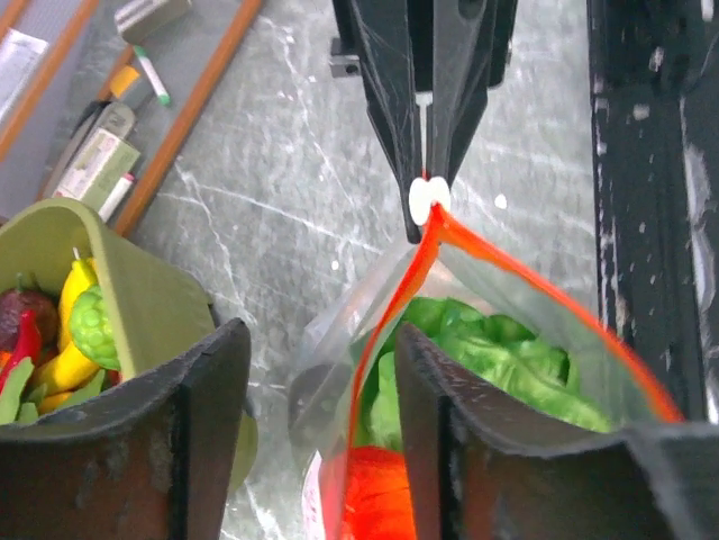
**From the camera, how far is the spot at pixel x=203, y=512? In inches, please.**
3.8

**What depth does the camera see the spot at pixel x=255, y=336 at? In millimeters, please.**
472

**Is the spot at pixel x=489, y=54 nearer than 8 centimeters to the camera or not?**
no

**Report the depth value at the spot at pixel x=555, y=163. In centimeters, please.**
41.8

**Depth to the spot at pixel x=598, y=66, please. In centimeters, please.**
42.7

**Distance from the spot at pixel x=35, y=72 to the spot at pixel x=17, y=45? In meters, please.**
0.064

